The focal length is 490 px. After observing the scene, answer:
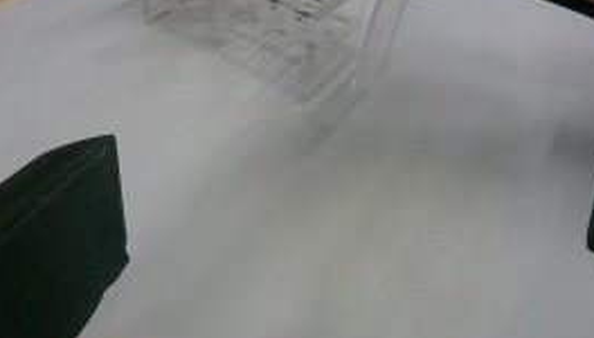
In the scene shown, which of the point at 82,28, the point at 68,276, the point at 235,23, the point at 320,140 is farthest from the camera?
the point at 82,28

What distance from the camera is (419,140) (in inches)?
13.50

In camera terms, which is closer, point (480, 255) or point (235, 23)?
point (480, 255)

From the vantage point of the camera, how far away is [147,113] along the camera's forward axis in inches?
12.94

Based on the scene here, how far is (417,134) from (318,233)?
11.6cm

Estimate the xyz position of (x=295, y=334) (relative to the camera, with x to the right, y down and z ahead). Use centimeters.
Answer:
(0.0, 8.0, 24.3)

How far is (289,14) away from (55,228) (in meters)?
0.269

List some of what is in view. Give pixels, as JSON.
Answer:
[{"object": "clear rack", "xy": [284, 12]}]

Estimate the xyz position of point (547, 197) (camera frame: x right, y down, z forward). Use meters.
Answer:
(0.167, 0.019, 0.321)

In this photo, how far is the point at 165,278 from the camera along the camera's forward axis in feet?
0.832

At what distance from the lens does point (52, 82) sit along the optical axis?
13.24 inches

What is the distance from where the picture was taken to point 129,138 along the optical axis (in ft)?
1.023

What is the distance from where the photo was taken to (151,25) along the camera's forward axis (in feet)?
1.292

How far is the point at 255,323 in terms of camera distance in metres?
0.244

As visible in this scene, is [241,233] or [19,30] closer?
[241,233]

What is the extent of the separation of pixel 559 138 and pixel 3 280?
382mm

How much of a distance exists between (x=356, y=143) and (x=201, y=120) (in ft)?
0.349

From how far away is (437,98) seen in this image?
1.238ft
